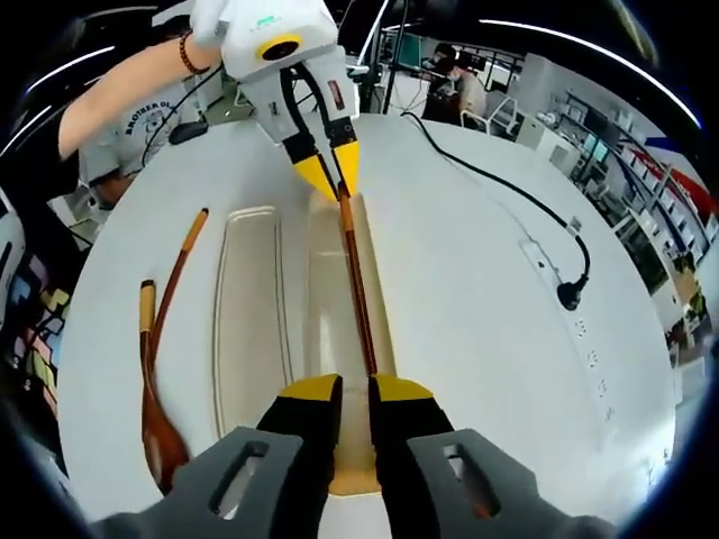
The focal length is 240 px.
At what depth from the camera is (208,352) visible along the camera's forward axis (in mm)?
135

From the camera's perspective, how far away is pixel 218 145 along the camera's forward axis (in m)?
0.33

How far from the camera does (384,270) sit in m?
0.20

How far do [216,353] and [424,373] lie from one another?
14.3cm

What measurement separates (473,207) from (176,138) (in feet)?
1.85

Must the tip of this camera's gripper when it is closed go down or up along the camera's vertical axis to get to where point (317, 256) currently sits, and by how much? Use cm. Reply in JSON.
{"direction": "up", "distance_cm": 6.6}

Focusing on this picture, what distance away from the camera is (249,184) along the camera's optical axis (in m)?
0.25

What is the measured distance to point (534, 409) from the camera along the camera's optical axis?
0.412ft

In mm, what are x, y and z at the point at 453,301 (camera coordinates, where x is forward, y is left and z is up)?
(183, -80, -27)

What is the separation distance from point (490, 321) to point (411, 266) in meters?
0.09

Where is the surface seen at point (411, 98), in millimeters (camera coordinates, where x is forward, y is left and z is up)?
(1421, -421, 1295)

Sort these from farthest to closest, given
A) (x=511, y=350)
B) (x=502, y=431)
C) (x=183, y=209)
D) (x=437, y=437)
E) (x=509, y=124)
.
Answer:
(x=509, y=124) → (x=183, y=209) → (x=511, y=350) → (x=502, y=431) → (x=437, y=437)

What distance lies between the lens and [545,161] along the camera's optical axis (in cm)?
57.3

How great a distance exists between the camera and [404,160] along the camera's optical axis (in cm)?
32.9

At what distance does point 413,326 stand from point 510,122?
3488mm

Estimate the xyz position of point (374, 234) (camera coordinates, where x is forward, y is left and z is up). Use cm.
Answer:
(22.0, -1.7, 3.3)

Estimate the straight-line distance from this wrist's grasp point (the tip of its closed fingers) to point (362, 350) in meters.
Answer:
0.02

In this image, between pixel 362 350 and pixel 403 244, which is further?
pixel 403 244

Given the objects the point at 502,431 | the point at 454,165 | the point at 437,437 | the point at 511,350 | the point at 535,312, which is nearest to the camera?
the point at 437,437

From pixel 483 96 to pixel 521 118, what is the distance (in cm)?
121.0

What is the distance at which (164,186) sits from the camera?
0.25 meters

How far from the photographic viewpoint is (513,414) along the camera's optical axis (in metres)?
0.12

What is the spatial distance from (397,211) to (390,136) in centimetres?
23.7

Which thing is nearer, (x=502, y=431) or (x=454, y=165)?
(x=502, y=431)

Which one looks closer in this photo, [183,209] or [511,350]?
[511,350]

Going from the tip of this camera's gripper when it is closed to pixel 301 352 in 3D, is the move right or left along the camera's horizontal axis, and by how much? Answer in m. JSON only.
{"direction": "left", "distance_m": 0.047}

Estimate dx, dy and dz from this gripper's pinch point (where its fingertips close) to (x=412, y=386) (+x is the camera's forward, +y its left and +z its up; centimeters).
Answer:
(-3.7, -1.3, 0.5)
